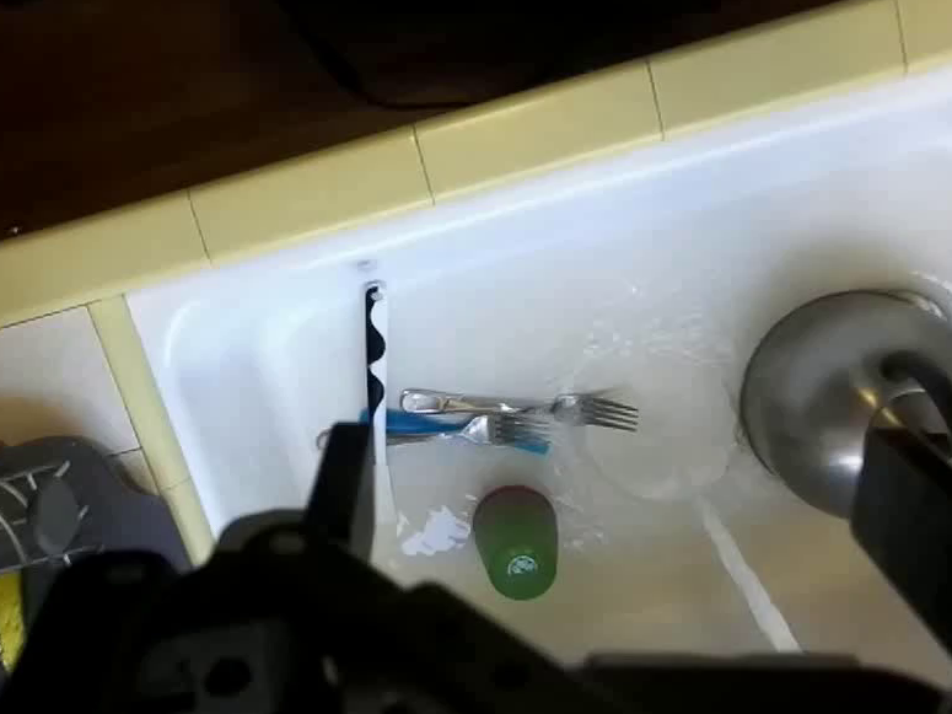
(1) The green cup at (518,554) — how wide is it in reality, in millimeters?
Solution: 76 mm
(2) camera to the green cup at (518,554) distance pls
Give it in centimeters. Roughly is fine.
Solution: 74 cm
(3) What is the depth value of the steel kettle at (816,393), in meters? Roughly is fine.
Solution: 0.74 m
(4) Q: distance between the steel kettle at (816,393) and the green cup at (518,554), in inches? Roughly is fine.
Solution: 11 in
